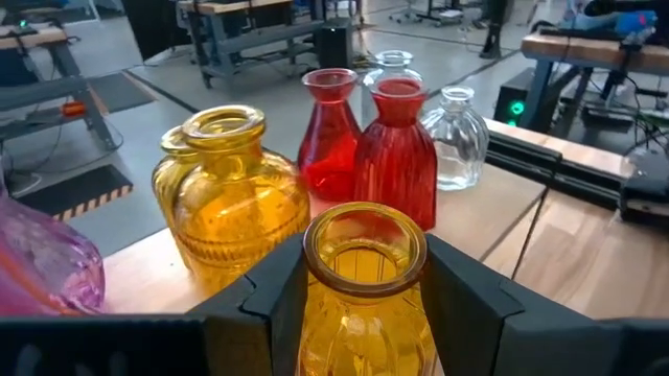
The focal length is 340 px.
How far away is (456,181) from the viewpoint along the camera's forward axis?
0.979ft

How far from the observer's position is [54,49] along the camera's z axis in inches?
89.91

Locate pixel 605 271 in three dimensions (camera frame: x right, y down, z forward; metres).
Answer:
(0.324, 0.097, 0.403)

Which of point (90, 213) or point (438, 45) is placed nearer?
point (90, 213)

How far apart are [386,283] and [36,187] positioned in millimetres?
2978

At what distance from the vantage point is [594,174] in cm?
53.1

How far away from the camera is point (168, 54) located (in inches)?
193.48

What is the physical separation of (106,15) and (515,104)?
604.4cm

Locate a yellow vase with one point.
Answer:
(225, 198)

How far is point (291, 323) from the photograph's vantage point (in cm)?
7.9

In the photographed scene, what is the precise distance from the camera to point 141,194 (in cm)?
214.4

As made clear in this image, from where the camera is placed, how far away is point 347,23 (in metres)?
3.389

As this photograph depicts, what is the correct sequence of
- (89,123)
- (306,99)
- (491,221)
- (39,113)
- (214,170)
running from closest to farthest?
(214,170), (491,221), (39,113), (89,123), (306,99)

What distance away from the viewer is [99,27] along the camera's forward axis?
506.7cm

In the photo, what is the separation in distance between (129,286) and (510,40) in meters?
5.389

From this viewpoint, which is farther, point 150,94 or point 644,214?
point 150,94

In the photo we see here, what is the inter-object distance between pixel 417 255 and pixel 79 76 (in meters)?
3.146

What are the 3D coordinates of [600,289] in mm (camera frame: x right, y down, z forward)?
(301, 113, 382)
